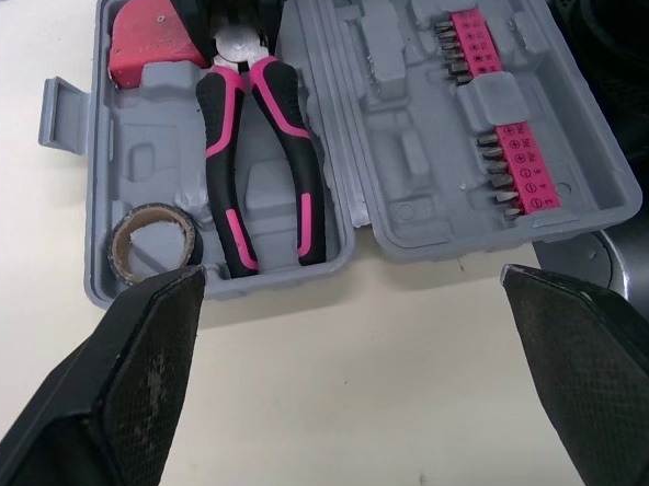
How far into the scene is the red tape measure at x=147, y=34, counting from the camera?
(A) 23.6 cm
(B) 10.6 cm
(C) 35.1 cm
(D) 15.8 cm
Answer: A
What is the depth value of the surface at x=482, y=181?
(A) 12.0 cm
(B) 20.8 cm
(C) 4.0 cm
(D) 6.9 cm
Answer: B
distance camera the surface at x=409, y=218
(A) 20.0 cm
(B) 31.7 cm
(C) 12.6 cm
Answer: A
